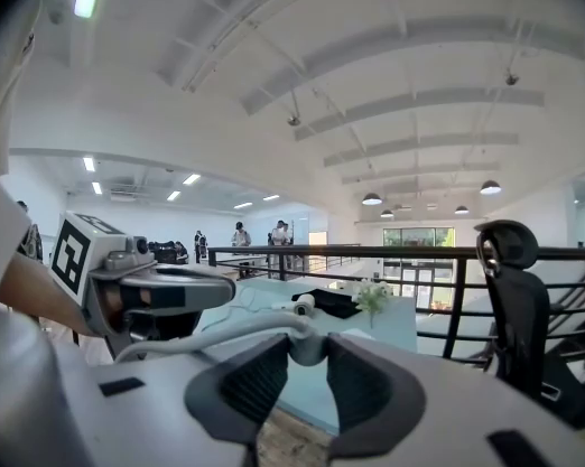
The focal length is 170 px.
The distance from the camera to pixel 411,165 is 446 centimetres.
Going straight from pixel 307,158 to pixel 377,177 covers 246 centimetres.
The range from the camera to pixel 377,177 is 514 centimetres.
Depth comparison of pixel 178,209 and pixel 212,260: the farther is pixel 178,209.
The actual distance between pixel 212,260 and pixel 178,209 is close to 392 centimetres.
The distance from the camera to pixel 315,218 is 566 centimetres.
